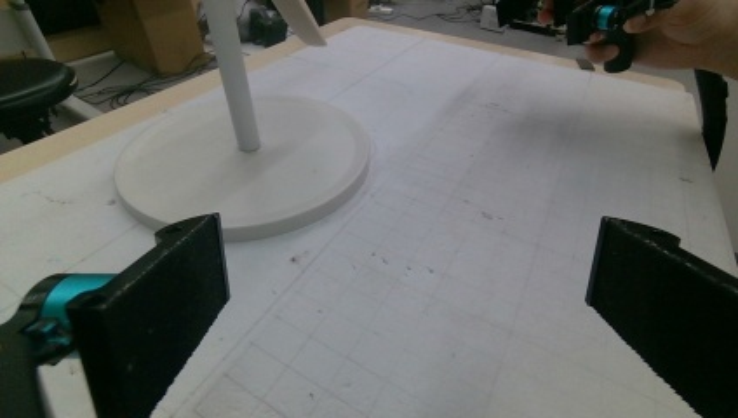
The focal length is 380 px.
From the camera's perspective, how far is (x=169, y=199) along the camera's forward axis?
0.276 meters

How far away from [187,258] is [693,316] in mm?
96

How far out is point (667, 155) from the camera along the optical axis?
369mm

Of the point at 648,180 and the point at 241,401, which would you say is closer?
the point at 241,401

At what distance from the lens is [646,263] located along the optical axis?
7.4cm

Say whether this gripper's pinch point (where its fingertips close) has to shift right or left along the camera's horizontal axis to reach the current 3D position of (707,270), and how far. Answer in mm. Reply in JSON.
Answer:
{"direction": "right", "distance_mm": 48}

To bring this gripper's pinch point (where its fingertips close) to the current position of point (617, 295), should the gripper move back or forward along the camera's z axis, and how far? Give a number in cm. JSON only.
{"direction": "back", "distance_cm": 3.2}

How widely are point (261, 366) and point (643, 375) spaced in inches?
7.92

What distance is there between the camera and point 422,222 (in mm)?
284

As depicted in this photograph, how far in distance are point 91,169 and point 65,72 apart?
903mm

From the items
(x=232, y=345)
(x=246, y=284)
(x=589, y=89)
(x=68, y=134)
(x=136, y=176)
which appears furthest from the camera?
(x=589, y=89)

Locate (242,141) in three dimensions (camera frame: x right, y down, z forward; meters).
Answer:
(-0.107, -0.057, 0.320)

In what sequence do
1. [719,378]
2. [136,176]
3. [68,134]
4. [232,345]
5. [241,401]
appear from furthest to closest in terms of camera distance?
[68,134]
[136,176]
[232,345]
[241,401]
[719,378]

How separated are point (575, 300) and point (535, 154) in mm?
172

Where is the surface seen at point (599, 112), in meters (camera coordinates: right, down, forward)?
(0.269, -0.113, 0.438)

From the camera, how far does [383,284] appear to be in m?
0.238

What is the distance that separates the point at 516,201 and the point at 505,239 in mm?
49

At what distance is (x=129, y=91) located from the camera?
6.181 ft

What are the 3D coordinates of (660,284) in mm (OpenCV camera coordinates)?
(56, 14, 72)

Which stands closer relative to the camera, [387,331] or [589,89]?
[387,331]

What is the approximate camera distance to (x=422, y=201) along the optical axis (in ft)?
0.992

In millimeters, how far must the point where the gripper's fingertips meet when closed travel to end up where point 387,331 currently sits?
117

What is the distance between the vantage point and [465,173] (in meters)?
0.334

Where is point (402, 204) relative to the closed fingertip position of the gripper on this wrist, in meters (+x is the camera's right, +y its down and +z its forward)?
(0.017, -0.011, 0.184)

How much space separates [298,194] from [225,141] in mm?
103

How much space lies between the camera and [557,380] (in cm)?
19.5

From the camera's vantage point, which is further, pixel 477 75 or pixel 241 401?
pixel 477 75
